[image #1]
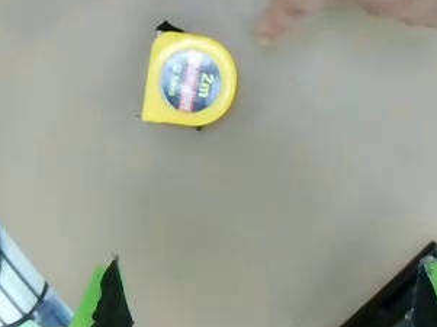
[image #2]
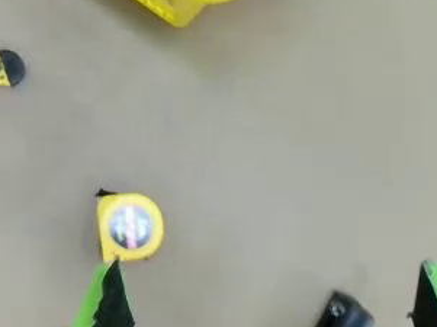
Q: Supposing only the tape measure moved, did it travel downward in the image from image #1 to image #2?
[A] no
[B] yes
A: B
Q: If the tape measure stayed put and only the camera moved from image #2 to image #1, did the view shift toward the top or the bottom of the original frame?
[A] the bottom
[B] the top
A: A
